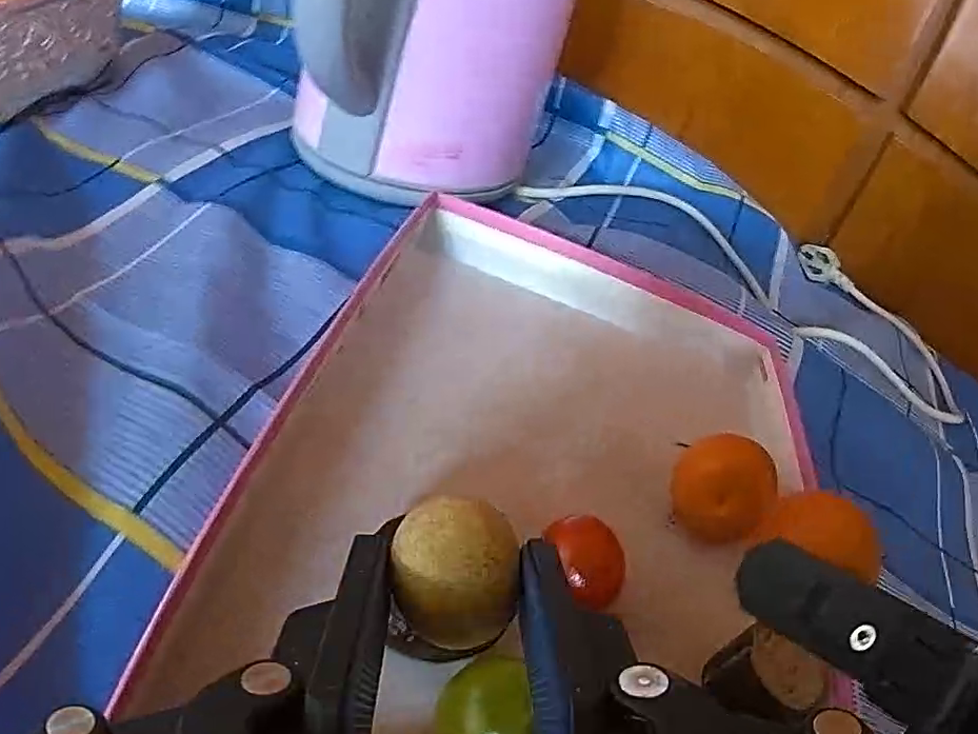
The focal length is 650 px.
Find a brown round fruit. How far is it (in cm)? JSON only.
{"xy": [453, 571], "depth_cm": 10.9}
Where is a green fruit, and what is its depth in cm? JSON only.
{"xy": [485, 709], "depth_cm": 13.1}
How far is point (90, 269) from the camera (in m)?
0.240
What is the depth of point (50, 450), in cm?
17.5
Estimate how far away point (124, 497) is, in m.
0.172
